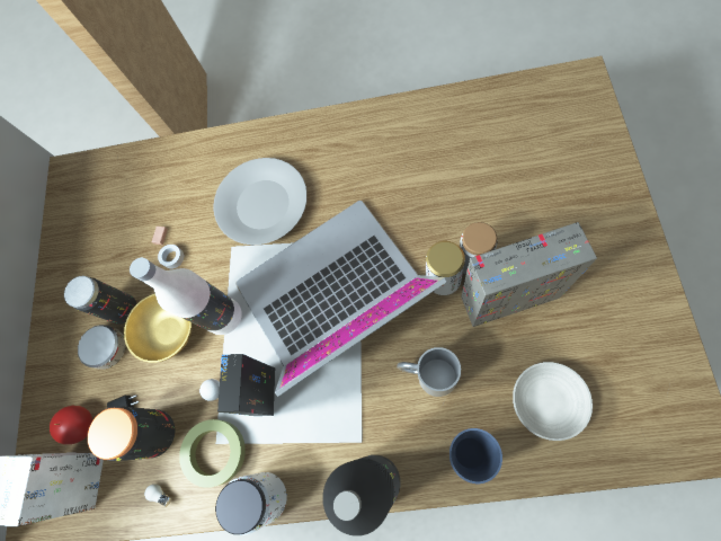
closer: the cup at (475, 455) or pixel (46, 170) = cup at (475, 455)
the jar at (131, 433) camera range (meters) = 0.79
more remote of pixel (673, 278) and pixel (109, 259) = pixel (109, 259)
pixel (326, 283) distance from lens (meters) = 0.96
